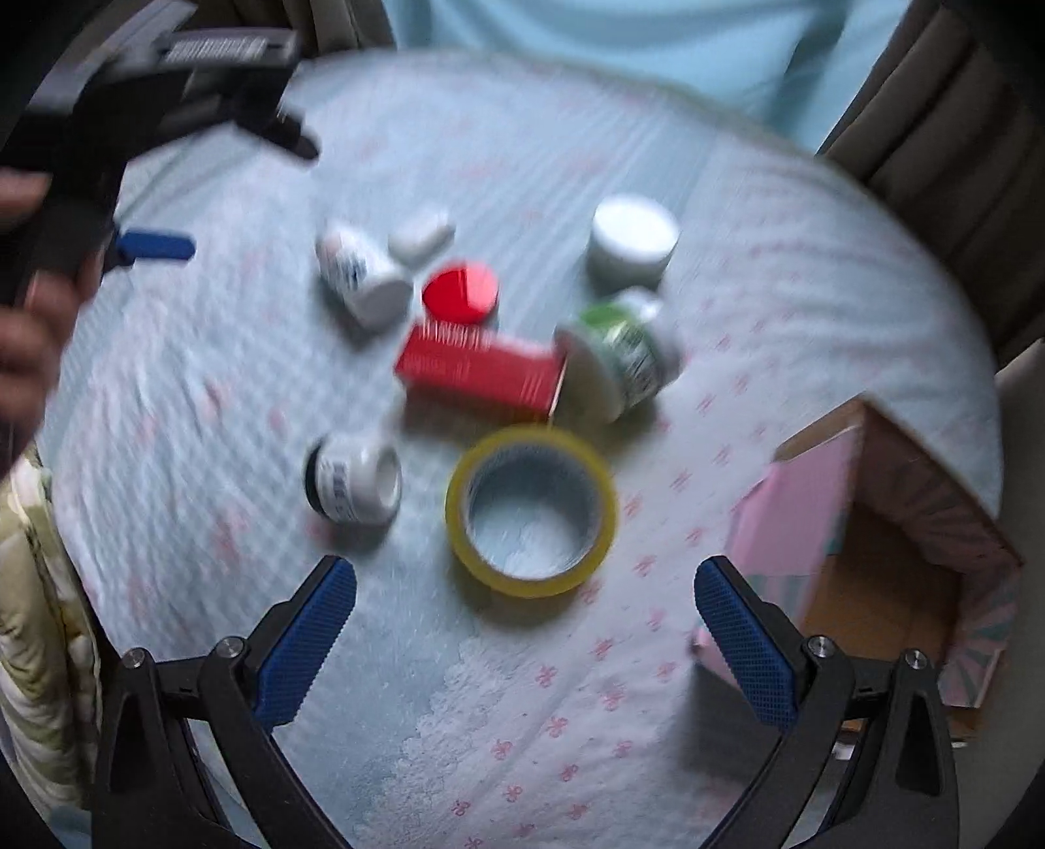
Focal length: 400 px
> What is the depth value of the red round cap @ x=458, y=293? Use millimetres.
255
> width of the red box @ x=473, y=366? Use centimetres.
4.8
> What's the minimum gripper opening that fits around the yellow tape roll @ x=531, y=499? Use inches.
3.7
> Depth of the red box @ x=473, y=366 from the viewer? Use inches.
9.4
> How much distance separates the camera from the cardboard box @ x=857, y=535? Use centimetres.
22.5
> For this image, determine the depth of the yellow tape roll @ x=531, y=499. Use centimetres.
25.2
